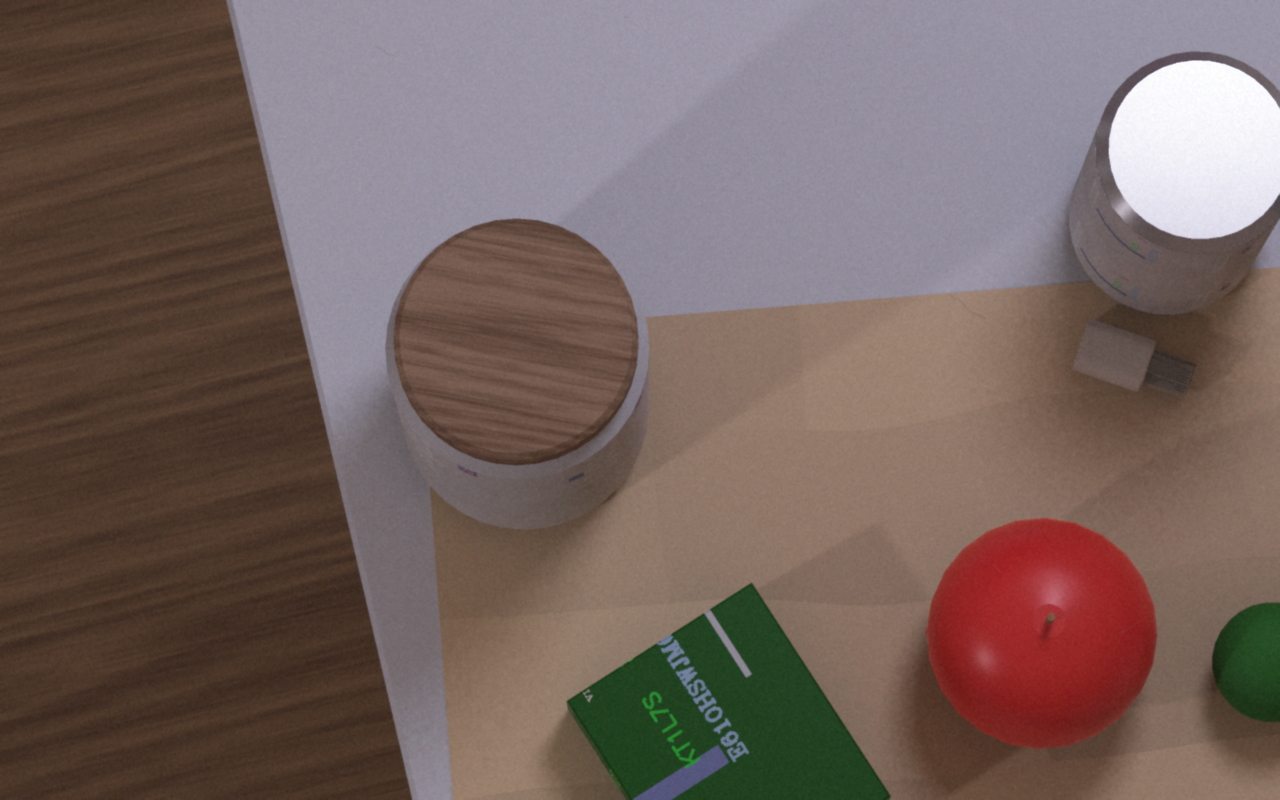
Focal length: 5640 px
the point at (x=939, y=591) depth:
6.1 feet
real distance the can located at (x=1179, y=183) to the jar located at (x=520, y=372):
0.7 feet
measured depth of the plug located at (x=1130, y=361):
6.2 feet
